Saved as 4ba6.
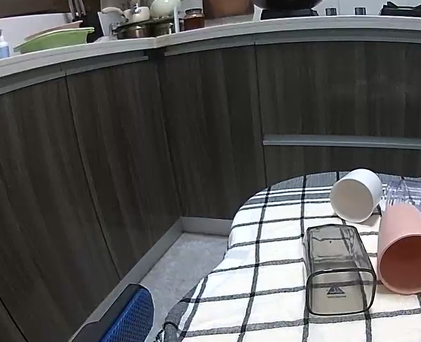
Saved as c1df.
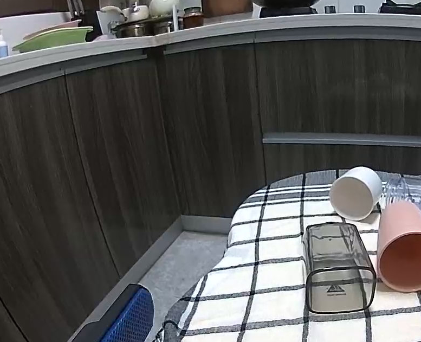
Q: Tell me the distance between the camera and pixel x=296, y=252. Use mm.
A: Close to 402 millimetres.
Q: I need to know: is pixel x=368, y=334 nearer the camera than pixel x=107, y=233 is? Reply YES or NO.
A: YES
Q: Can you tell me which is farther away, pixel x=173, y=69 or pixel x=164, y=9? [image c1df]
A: That's pixel x=164, y=9.
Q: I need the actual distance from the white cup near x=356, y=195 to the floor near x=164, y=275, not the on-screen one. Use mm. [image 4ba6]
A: Estimated: 941 millimetres.
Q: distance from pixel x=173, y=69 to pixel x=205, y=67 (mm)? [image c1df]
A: ~132 millimetres
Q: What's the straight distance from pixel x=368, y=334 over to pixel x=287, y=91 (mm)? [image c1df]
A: Around 912 millimetres, point to point.
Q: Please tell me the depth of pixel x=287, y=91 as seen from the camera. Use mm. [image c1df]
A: The camera is 1059 millimetres from pixel x=287, y=91.
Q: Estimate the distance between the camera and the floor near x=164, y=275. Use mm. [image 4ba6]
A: The floor near x=164, y=275 sits about 1217 millimetres away.
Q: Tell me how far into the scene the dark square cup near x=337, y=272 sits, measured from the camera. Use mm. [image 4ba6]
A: Close to 351 millimetres.
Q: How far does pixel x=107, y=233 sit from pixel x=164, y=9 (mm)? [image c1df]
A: Around 1130 millimetres.
